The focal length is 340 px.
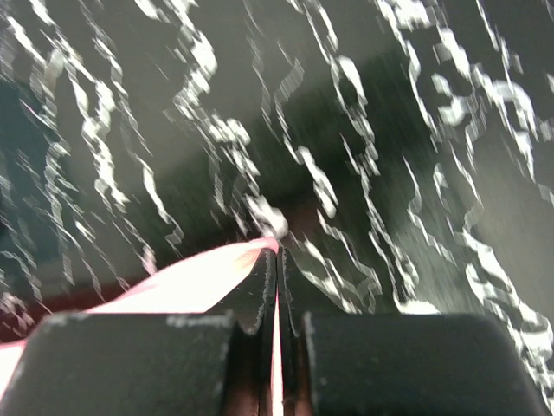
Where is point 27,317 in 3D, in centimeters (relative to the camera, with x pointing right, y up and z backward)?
(-27.7, -11.6, -36.6)

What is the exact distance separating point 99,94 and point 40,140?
86mm

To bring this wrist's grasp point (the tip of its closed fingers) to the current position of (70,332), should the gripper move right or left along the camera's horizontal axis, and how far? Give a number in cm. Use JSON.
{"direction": "left", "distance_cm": 1.9}

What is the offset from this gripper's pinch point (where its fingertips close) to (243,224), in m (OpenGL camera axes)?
(-0.030, 0.009, -0.141)

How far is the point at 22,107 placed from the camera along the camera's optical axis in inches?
13.40

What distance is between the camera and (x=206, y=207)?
297 millimetres

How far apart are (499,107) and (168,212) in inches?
10.81

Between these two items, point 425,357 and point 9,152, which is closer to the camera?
point 425,357

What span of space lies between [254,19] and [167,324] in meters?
0.289

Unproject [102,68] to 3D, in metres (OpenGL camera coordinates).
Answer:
(-0.165, 0.133, -0.311)

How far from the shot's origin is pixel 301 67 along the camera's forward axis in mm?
265

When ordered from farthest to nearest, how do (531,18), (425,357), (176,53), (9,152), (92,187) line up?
1. (9,152)
2. (92,187)
3. (176,53)
4. (531,18)
5. (425,357)

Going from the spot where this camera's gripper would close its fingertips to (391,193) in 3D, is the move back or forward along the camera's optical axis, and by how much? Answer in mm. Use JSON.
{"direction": "forward", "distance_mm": 107}

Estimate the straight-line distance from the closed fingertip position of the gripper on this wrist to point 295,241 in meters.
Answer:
0.131

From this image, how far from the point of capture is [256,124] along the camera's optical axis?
278 millimetres

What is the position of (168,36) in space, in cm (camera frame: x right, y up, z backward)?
(-9.7, 15.1, -29.1)

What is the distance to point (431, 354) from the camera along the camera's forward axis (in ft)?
0.104

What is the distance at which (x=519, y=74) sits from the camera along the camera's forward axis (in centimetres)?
22.7

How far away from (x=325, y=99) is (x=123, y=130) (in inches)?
7.37

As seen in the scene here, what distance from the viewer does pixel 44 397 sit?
29 millimetres

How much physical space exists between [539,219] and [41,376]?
0.937 ft

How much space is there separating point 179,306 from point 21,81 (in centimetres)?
27.6

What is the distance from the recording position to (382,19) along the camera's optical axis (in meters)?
0.246

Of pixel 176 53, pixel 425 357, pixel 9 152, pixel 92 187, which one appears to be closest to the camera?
pixel 425 357

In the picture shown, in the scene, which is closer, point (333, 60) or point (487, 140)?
point (487, 140)

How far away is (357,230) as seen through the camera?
0.265m

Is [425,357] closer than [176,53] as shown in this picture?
Yes
